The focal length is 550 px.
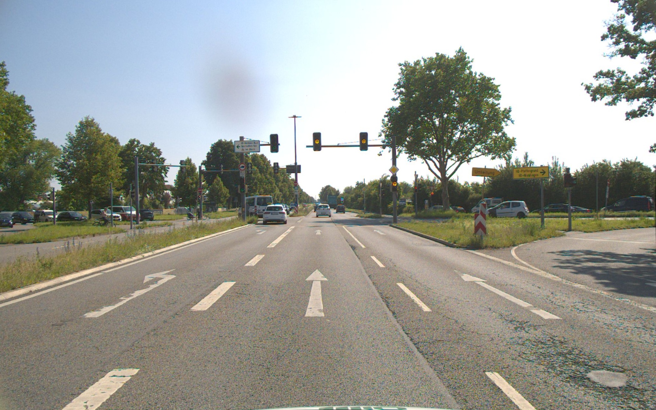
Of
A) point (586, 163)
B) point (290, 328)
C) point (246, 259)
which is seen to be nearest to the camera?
point (290, 328)

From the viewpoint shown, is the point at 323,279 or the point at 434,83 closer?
the point at 323,279

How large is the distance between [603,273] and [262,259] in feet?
28.7

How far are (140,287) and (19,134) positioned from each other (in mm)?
50498

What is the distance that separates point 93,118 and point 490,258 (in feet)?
161

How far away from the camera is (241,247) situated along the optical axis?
2006 cm

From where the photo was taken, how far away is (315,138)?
43565 mm

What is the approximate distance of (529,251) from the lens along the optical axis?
1839 centimetres

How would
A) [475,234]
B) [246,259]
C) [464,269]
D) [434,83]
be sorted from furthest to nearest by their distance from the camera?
1. [434,83]
2. [475,234]
3. [246,259]
4. [464,269]

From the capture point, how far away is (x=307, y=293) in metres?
9.71

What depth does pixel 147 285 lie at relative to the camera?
35.4 feet

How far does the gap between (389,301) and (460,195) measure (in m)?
67.8

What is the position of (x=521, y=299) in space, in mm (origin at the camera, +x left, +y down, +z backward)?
(-3143, 1558, -9225)

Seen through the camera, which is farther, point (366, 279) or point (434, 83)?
point (434, 83)

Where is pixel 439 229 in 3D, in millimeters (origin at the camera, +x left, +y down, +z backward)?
(-5554, 1366, -28780)

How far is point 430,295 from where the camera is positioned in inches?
383

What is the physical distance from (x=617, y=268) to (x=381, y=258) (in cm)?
616

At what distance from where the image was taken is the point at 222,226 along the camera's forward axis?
107 feet

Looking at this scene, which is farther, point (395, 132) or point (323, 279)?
point (395, 132)

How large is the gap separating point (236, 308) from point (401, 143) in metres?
54.5

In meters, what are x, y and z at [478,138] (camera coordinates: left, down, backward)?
(-14.65, -6.09, -55.82)

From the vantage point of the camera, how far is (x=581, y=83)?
23980mm

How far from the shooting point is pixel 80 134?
54213 mm
